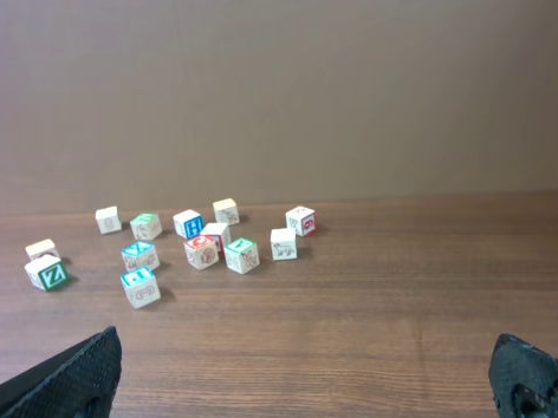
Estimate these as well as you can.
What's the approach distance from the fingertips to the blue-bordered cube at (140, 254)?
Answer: 32.8 cm.
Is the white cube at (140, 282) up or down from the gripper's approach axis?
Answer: Down.
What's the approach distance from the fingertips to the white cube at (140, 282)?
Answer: 26.8 cm.
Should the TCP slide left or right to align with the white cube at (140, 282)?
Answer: Left.
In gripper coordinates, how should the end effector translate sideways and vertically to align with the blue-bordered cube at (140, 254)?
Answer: 20.4 cm to the left and 16.9 cm down.
